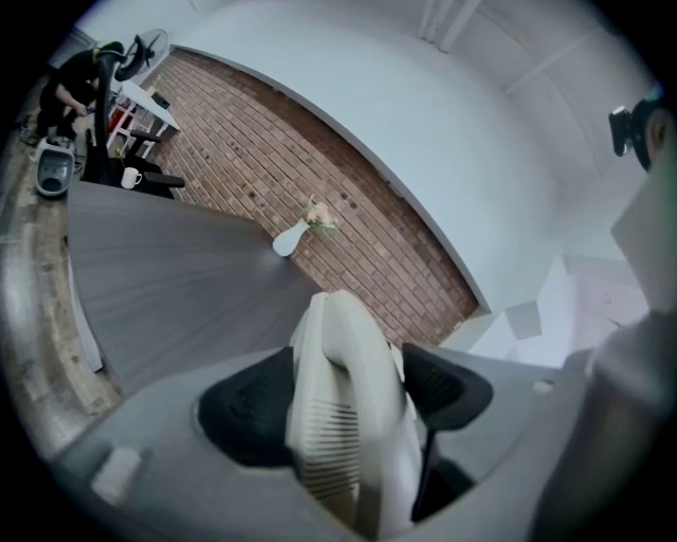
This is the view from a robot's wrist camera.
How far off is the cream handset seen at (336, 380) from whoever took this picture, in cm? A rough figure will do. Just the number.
8
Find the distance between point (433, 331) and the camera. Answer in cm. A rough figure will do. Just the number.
94
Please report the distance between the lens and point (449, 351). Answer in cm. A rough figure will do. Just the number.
7
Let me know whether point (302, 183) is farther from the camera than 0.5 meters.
Yep
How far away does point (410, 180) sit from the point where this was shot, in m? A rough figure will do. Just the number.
0.67
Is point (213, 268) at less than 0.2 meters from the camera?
Nope
